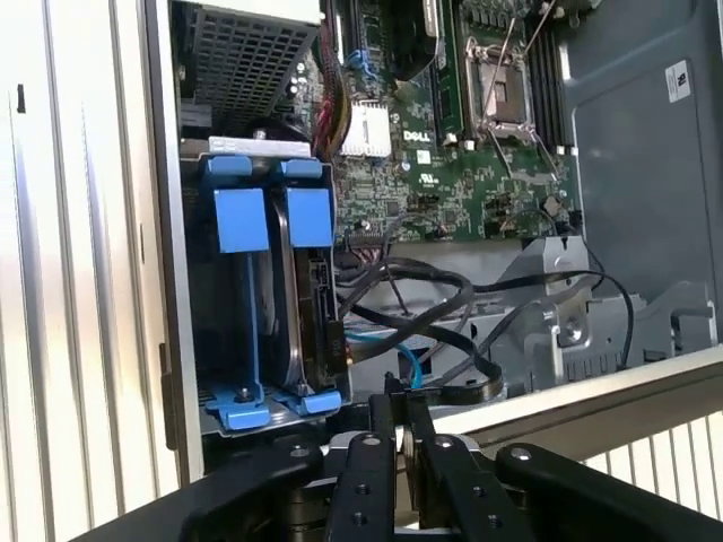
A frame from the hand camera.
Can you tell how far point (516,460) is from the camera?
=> 10.3 cm
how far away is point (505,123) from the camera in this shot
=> 41.9 cm
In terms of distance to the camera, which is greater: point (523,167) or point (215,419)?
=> point (523,167)
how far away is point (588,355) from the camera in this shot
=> 34.6 cm
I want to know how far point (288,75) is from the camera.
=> 23.6 cm
